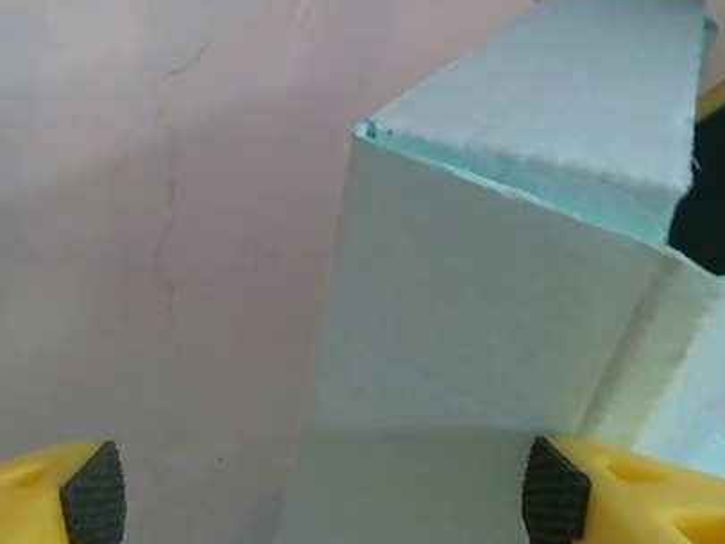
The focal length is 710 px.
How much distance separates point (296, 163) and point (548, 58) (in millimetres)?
280

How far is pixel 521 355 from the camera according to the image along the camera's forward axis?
94 millimetres

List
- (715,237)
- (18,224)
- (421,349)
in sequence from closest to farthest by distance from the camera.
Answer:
(421,349), (715,237), (18,224)

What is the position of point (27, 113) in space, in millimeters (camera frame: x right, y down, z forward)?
(-166, -78, 332)

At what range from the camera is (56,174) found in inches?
12.43

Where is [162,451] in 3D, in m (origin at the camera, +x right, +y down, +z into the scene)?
(-0.072, 0.064, 0.254)

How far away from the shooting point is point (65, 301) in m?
0.276

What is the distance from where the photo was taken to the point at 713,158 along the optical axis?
18.3 centimetres

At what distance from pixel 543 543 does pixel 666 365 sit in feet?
0.093

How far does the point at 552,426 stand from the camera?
98 millimetres

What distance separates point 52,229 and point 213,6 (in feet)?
0.779

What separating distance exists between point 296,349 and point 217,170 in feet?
0.364

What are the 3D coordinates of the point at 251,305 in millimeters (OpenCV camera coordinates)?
(-50, 14, 313)

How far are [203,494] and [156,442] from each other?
0.082ft

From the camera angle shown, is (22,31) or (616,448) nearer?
(616,448)

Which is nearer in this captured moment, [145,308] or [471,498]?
[471,498]

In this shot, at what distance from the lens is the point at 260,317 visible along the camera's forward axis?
1.020 feet

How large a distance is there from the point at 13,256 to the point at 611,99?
252mm

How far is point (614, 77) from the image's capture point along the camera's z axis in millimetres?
112

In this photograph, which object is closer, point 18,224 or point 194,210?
point 18,224

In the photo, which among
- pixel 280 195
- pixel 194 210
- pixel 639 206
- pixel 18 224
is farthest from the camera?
pixel 280 195

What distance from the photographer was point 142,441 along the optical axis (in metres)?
0.254

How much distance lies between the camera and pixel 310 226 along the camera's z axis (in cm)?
36.1
